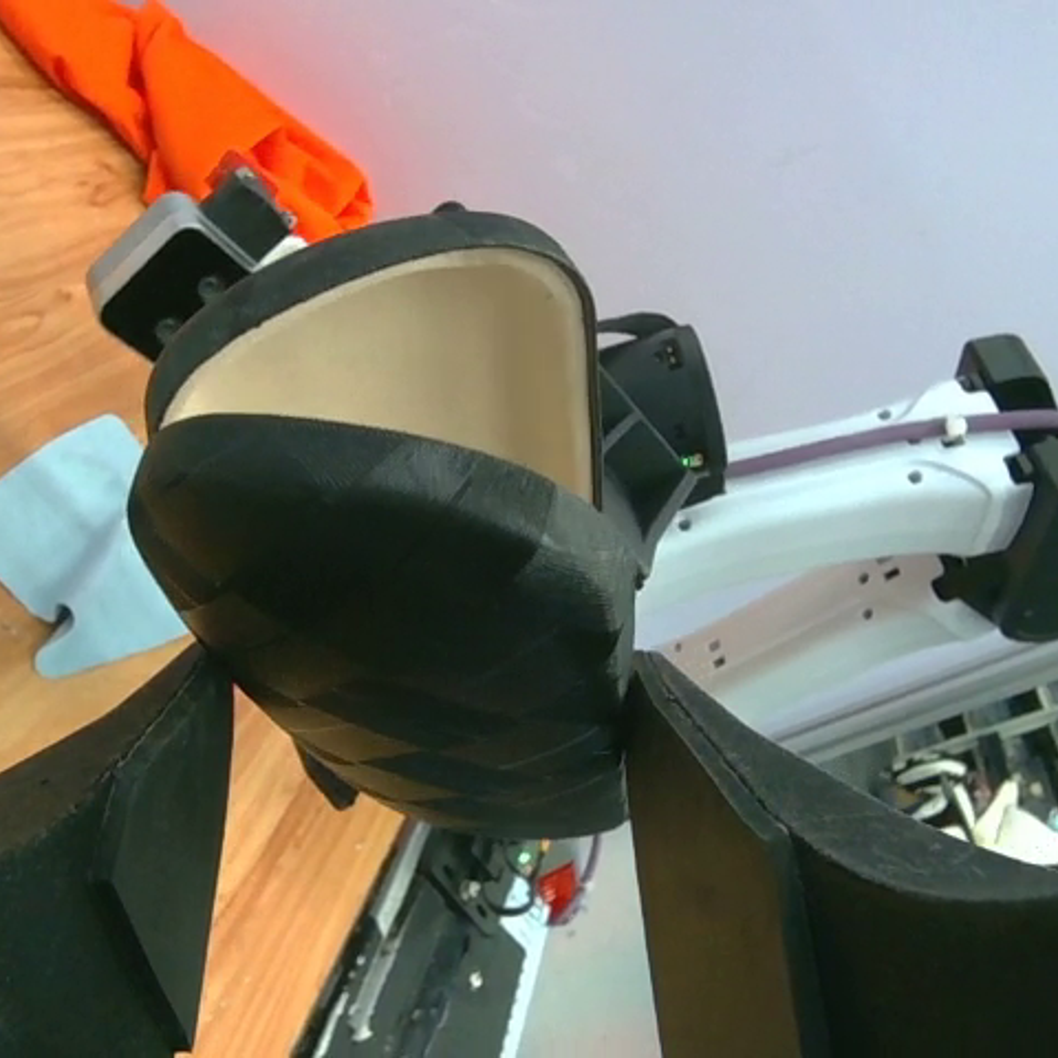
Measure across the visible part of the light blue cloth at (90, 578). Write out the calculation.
Real size ≈ 11.3 cm
Opposite edges: (30, 456), (128, 653)
Size in the image = √((128 − 30)² + (653 − 456)²) = 220 px
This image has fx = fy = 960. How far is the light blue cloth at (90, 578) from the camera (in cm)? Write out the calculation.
Depth = focal length × real size / size in the image = 960 × 11.3 / 220 = 49.3 cm
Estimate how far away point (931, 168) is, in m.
0.689
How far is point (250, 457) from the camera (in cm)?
10.5
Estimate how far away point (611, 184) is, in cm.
76.0
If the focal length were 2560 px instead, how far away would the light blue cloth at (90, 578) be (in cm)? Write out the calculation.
Depth = focal length × real size / size in the image = 2560 × 11.3 / 220 = 131.5 cm
